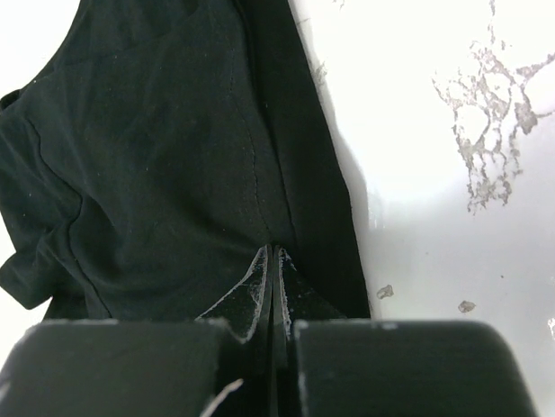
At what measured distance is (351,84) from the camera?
12.9cm

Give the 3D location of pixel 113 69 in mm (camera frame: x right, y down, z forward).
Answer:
(-94, -79, 200)

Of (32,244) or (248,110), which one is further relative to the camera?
(32,244)

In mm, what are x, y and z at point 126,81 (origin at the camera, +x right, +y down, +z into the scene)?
(-84, -71, 195)

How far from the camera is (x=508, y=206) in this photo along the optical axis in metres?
0.106

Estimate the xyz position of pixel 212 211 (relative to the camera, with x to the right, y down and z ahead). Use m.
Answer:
(-0.031, 0.001, 0.170)

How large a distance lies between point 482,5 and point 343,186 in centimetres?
7.1

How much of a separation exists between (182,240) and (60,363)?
0.150m

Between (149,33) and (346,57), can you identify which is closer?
(346,57)

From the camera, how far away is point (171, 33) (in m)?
0.174

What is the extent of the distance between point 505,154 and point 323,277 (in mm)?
75

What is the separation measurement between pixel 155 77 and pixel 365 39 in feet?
0.365

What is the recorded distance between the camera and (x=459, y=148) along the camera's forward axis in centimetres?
11.2

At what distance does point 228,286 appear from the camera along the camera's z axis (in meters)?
0.167

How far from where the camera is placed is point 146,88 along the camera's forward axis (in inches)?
7.33

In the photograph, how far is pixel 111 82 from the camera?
0.201 m

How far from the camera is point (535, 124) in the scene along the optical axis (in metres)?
0.101

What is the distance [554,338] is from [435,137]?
70 millimetres

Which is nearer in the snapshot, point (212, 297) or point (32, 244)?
point (212, 297)

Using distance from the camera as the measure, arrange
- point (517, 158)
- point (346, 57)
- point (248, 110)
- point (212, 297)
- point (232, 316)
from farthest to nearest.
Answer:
point (212, 297), point (248, 110), point (346, 57), point (517, 158), point (232, 316)

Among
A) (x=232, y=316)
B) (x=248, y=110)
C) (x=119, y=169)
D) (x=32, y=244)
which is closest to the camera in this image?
(x=232, y=316)

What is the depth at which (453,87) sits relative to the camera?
4.38 inches

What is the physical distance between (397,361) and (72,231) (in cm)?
24.8
